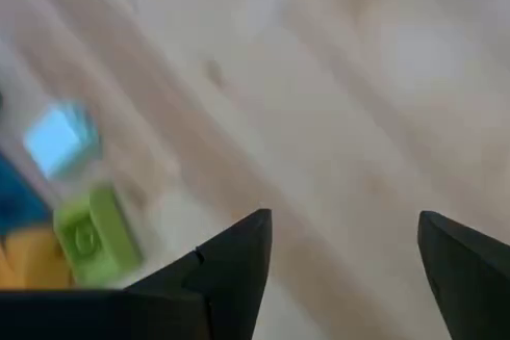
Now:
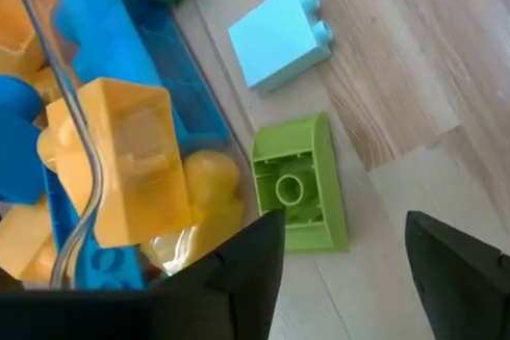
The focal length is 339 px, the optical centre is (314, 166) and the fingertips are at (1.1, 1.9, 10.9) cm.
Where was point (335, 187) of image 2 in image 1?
[120, 230]
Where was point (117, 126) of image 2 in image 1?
out of view
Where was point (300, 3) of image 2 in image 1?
[65, 119]
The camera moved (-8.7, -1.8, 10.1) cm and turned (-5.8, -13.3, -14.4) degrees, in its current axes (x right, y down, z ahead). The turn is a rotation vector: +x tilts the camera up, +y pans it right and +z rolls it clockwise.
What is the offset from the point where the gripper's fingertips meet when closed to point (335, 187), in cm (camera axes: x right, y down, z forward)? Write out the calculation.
In image 1: (120, 230)
Lens distortion: small
Corrected for the turn = (120, 230) rotated by (5.8, 13.3, 14.4) degrees = (210, 155)
Disparity in x = 210 - 335 = -125 px
Pixels from centre = 210 - 314 = -104 px
Depth = (focal length * move right - pixels from centre * move ahead) / disparity = (339 * (-8.7) - (-104) * 10.1) / (-125) = (-2949.3 - (-1050.4)) / (-125) = -1898.9 / (-125) = 15.2 cm
Right of the camera = (x - centre x) * depth / focal length = (335 - 314) * 15.2 / 339 = 0.9 cm
Down from the camera = (y - centre y) * depth / focal length = (187 - 166) * 15.2 / 339 = 0.9 cm
Offset = (right, down, depth) - fingertips = (0.9, 0.9, 15.2) - (1.1, 1.9, 10.9) = (-0.2, -1.0, 4.3) cm
If I closed now, would that point be between the fingertips? no
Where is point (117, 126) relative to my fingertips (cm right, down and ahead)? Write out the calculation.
In image 1: out of view, so can't triangulate
Estimated depth ~ 12.6 cm
Right of the camera = (x - centre x) * depth / focal length = (117 - 314) * 12.6 / 339 = -7.3 cm
Down from the camera = (y - centre y) * depth / focal length = (126 - 166) * 12.6 / 339 = -1.5 cm
Offset = (right, down, depth) - fingertips = (-7.3, -1.5, 12.6) - (1.1, 1.9, 10.9) = (-8.4, -3.4, 1.7) cm
If I closed now, would that point be between the fingertips? no
